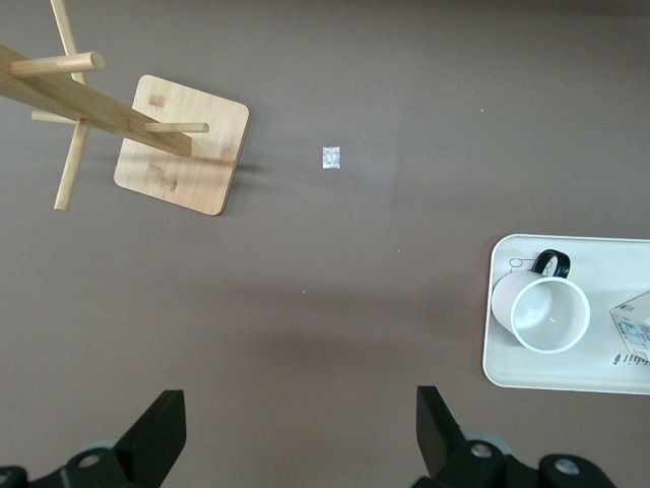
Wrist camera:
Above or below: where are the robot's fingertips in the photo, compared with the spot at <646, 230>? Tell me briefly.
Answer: In the photo, the robot's fingertips are below the spot at <646, 230>.
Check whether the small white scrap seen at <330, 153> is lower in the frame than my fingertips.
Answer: No.
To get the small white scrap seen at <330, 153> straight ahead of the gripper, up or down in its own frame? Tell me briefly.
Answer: Move up.
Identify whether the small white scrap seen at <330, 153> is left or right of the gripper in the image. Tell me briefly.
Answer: I'd say right.
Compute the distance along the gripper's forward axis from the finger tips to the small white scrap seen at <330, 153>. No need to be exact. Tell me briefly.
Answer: Still 0.40 metres.
